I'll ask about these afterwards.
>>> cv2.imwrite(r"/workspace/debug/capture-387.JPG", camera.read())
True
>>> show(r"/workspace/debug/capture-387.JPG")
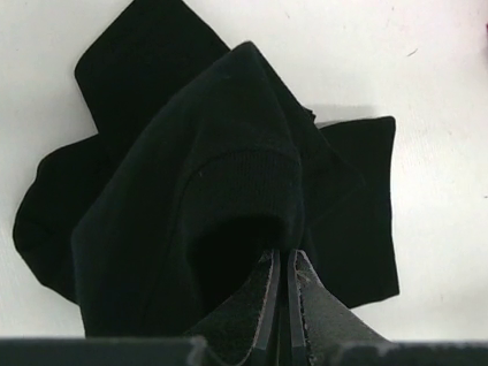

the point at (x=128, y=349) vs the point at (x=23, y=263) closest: point at (x=128, y=349)
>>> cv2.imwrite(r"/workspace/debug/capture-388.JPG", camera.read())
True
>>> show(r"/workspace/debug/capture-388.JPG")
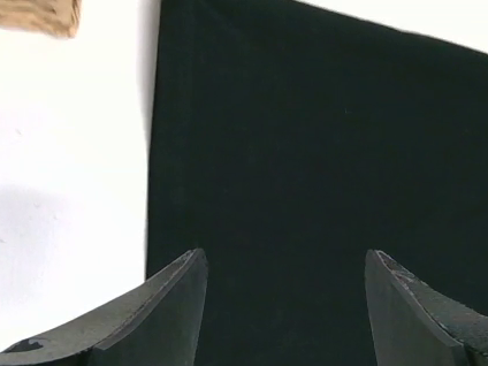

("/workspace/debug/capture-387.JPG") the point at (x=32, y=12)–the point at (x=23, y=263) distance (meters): 0.188
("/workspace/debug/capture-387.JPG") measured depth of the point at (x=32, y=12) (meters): 0.355
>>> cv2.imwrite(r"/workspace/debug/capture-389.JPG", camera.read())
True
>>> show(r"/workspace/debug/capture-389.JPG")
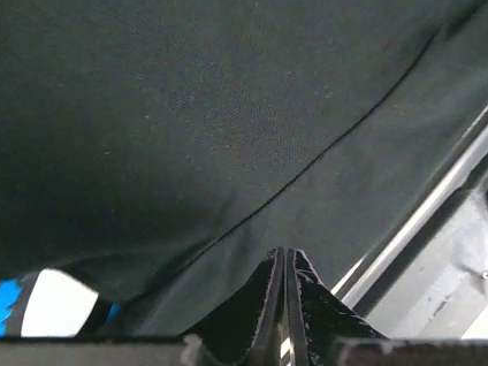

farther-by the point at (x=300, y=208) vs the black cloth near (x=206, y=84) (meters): 0.047
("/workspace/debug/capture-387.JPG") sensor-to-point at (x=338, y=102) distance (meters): 0.420
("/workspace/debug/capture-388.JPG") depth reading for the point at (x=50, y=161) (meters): 0.305
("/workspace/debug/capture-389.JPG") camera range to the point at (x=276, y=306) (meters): 0.098
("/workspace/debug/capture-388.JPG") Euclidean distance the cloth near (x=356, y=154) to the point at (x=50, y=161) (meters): 0.224
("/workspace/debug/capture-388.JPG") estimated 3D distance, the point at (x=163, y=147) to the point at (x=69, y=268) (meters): 0.101
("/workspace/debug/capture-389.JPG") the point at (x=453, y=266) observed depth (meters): 0.282
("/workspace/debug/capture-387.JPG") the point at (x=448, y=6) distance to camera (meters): 0.451
